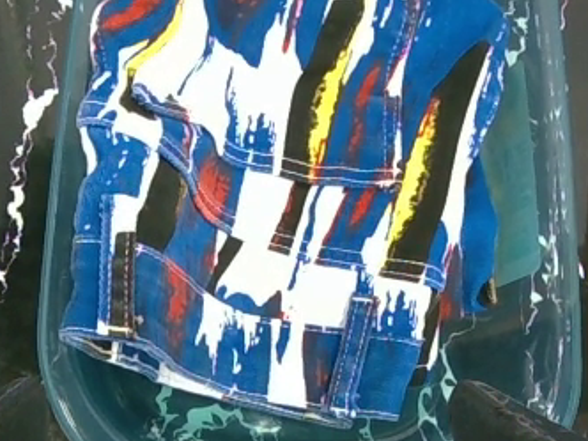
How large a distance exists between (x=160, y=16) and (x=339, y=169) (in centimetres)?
11.5

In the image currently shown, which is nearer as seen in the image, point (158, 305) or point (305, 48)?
point (158, 305)

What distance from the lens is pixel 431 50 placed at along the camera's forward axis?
0.40 metres

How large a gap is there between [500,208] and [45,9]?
285 mm

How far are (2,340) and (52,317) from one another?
0.09m

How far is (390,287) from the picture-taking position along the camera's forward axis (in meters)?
0.34

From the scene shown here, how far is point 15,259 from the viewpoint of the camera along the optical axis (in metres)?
0.36

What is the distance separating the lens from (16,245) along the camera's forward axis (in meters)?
0.36

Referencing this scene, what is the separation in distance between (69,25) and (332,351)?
24.5 centimetres

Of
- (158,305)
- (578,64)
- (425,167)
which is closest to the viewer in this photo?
(158,305)

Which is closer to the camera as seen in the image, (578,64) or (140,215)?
(140,215)

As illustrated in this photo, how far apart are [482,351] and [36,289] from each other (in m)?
0.25

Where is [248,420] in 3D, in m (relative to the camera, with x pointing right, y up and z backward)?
(-0.024, -0.108, -0.363)

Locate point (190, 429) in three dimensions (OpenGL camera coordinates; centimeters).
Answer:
(-5.5, -11.0, -35.3)

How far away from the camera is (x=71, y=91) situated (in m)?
0.30

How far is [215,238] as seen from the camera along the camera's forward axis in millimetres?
335

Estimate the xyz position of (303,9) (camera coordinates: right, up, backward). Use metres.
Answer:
(0.004, 0.106, -0.366)

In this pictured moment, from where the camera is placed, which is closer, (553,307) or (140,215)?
(140,215)

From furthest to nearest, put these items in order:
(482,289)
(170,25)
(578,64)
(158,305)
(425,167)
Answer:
(578,64), (482,289), (425,167), (170,25), (158,305)

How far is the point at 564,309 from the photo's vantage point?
1.106 ft

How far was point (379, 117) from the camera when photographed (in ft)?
1.23

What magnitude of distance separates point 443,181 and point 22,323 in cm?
22.7

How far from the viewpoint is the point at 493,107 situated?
37.3cm
